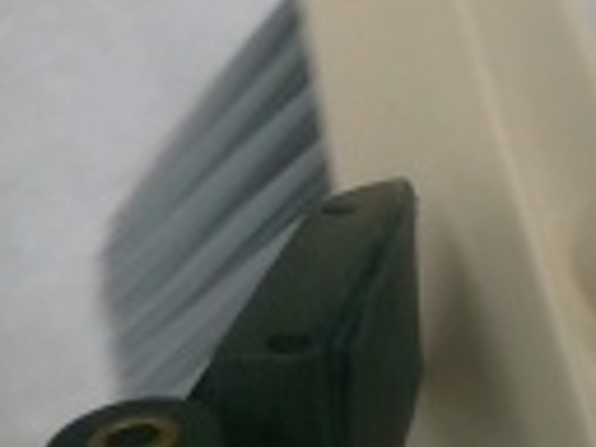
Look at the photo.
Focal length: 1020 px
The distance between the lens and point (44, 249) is 198mm.
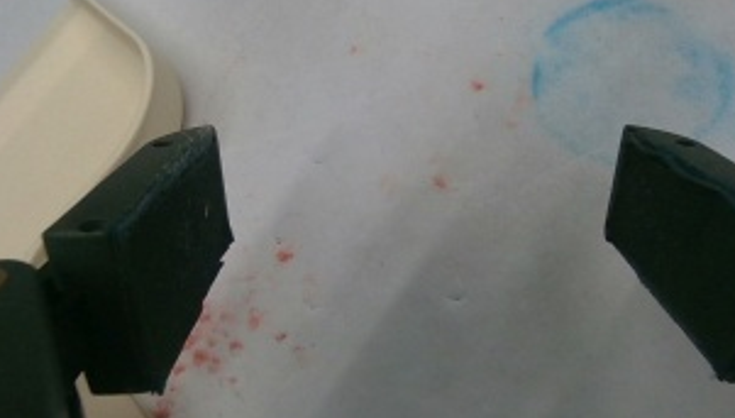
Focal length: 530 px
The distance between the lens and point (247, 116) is 166mm.
